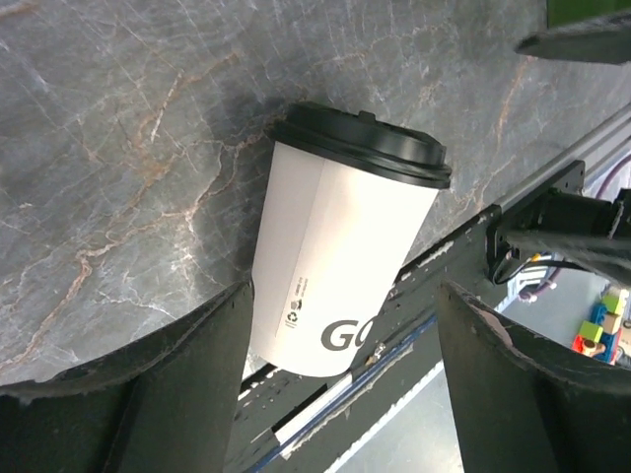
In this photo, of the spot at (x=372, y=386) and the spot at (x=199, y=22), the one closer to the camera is the spot at (x=199, y=22).
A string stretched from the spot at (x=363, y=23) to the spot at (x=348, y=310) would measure 16.6 centimeters.
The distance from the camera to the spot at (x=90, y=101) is 17.4 centimeters.
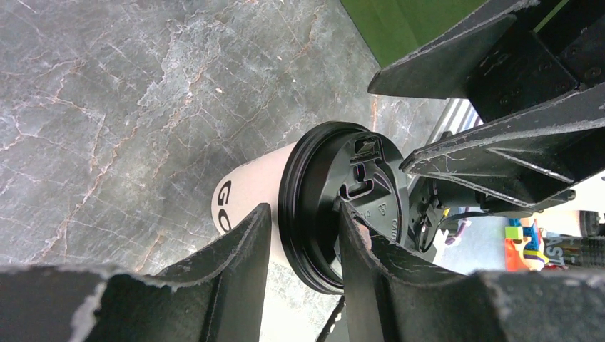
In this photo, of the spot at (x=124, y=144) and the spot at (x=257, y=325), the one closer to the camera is the spot at (x=257, y=325).
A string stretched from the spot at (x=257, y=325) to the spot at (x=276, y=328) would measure 16.9 centimeters.
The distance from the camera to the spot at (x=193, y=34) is 22.8 centimeters.
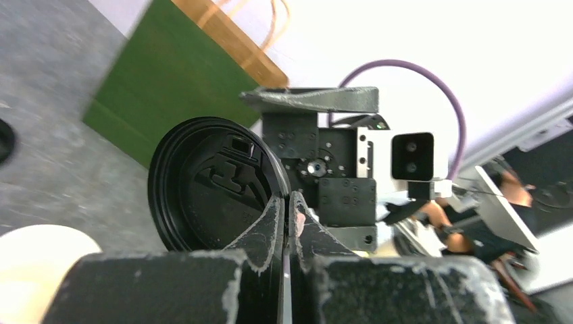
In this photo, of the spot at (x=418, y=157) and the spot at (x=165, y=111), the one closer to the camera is the spot at (x=418, y=157).
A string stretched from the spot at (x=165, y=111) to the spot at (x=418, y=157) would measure 37.4 centimeters.
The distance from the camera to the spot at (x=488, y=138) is 67.9 centimeters.
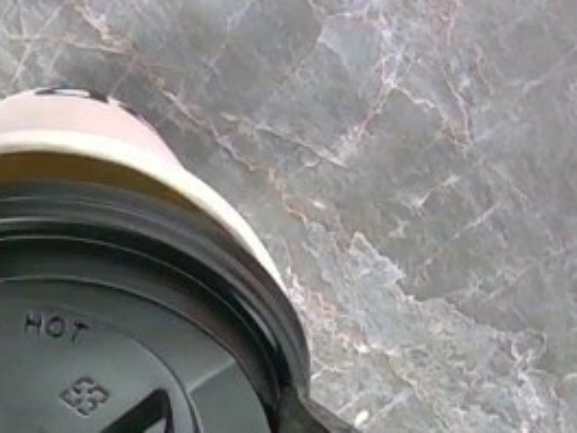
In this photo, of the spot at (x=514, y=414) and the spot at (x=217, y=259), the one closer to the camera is the spot at (x=217, y=259).
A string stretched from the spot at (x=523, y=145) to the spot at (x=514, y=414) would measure 8.5 centimeters.
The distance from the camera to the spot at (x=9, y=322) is 13.4 centimeters.
